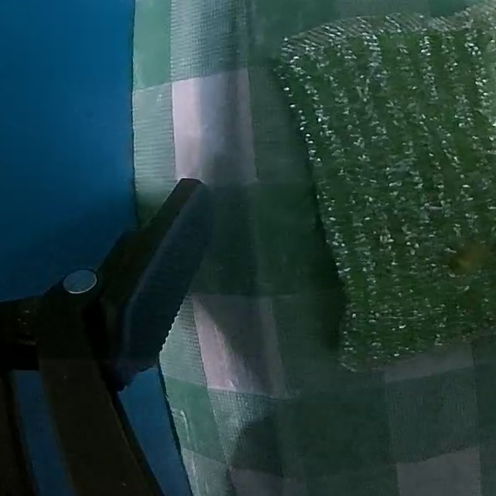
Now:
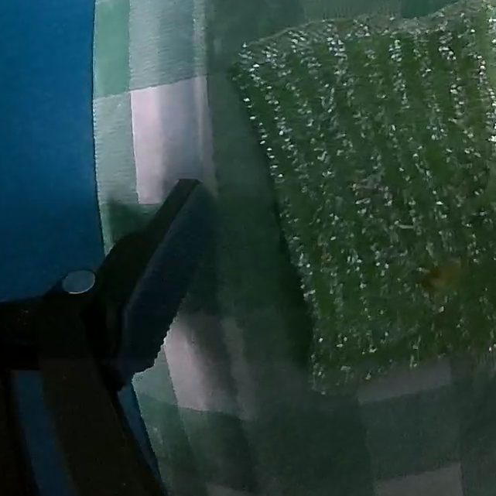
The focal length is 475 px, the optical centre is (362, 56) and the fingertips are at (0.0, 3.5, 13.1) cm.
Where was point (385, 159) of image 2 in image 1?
[416, 146]
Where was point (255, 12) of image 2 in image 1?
[294, 10]
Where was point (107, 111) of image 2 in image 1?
[148, 102]
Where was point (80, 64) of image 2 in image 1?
[121, 58]
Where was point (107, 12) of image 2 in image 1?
[148, 9]
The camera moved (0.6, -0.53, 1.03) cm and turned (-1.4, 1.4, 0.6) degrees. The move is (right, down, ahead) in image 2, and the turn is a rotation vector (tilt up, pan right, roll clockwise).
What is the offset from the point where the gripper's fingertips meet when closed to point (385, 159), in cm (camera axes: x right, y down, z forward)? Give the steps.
In image 1: (416, 146)
Lens distortion: small
Without the rotation = (416, 146) rotated by (1.4, -1.4, -0.6) degrees = (405, 133)
Parallax in y = 133 − 159 = -26 px
Pixels from centre = 133 − 56 = 77 px
Depth = (focal length × move down − pixels from centre × move ahead) / parallax = (475 × (-0.53) − 77 × 1.03) / (-26) = (-251.75 − 79.31) / (-26) = -331.06 / (-26) = 12.7 cm
Right of the camera = (x − centre x) × depth / focal length = (385 − 362) × 12.7 / 475 = 0.6 cm
Down from the camera = (y − centre y) × depth / focal length = (159 − 56) × 12.7 / 475 = 2.8 cm
From the fingertips = (right, down, depth) − fingertips = (0.6, 2.8, 12.7) − (0.0, 3.5, 13.1) = (0.6, -0.7, -0.4) cm
Between the fingers? yes
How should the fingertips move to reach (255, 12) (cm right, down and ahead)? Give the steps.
In image 1: (294, 10)
Lens distortion: small
Without the rotation = (294, 10) rotated by (1.4, -1.4, -0.6) degrees = (281, -1)
Parallax in x = 281 − 255 = 26 px
Pixels from centre = 281 − 362 = -81 px
Depth = (focal length × move right − pixels from centre × move ahead) / parallax = (475 × 0.6 − (-81) × 1.03) / 26 = (285 − (-83.43)) / 26 = 368.43 / 26 = 14.2 cm
Right of the camera = (x − centre x) × depth / focal length = (255 − 362) × 14.2 / 475 = -3.2 cm
Down from the camera = (y − centre y) × depth / focal length = (12 − 56) × 14.2 / 475 = -1.3 cm
From the fingertips = (right, down, depth) − fingertips = (-3.2, -1.3, 14.2) − (0.0, 3.5, 13.1) = (-3.2, -4.8, 1.1) cm
Between the fingers? no
